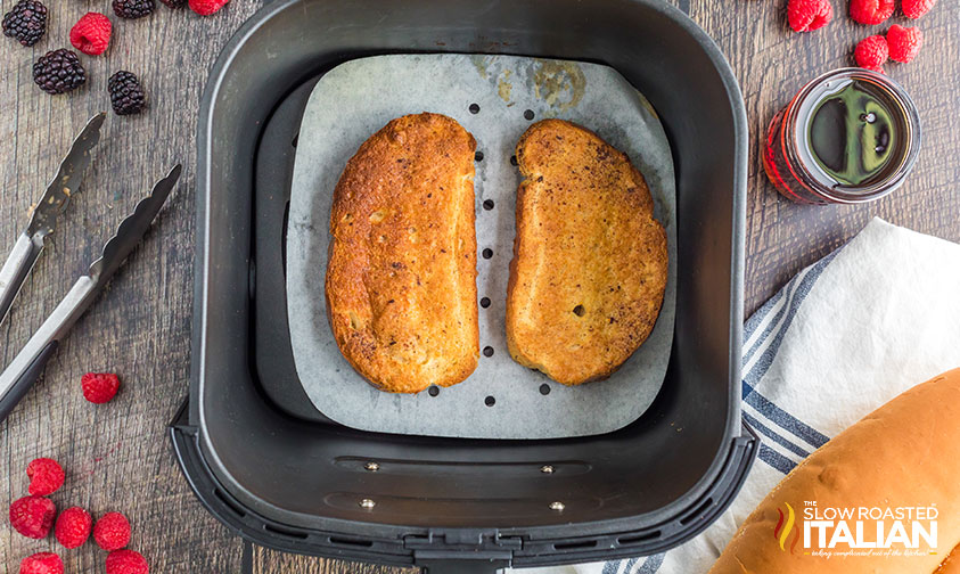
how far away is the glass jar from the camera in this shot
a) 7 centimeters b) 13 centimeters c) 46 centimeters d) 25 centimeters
c
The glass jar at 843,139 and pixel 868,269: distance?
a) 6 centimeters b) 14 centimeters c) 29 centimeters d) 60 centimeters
a
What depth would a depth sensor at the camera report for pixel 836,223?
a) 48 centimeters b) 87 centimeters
a
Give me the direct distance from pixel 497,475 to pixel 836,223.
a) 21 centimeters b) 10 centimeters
a
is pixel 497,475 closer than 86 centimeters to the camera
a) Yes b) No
a
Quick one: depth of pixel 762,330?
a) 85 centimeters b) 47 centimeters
b
